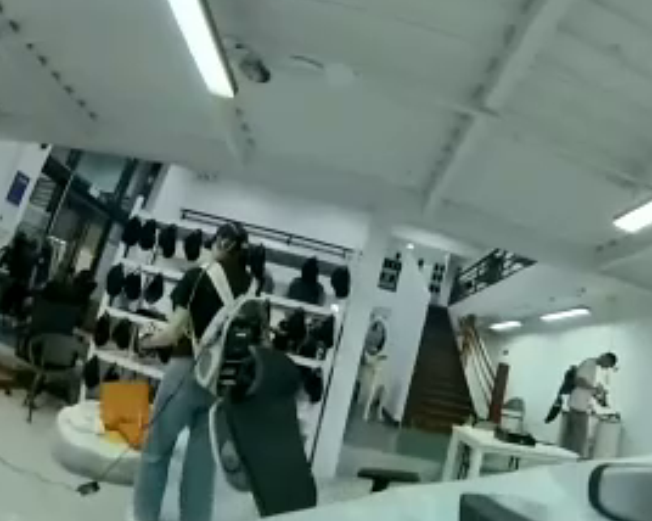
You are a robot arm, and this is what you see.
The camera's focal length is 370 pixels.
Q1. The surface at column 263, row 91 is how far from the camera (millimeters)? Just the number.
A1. 2939

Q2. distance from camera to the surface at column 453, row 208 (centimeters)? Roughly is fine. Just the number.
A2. 365

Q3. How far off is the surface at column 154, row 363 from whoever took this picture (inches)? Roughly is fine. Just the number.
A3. 116

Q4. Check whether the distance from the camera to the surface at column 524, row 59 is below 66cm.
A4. Nope.

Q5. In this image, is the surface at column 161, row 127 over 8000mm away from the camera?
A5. Nope.

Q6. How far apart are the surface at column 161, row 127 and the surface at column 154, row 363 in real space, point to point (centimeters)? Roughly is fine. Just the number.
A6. 242

